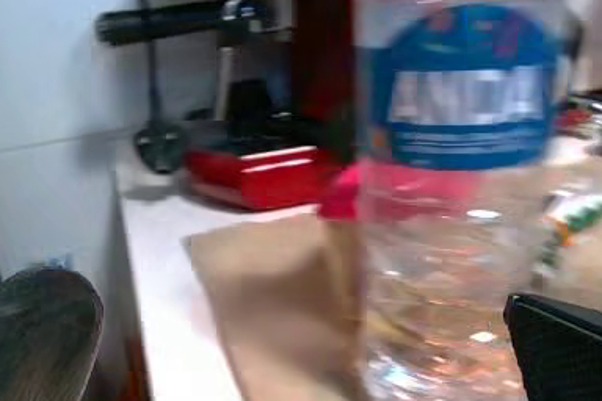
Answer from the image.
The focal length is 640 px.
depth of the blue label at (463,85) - 17.6 cm
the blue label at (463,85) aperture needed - 5.0 cm
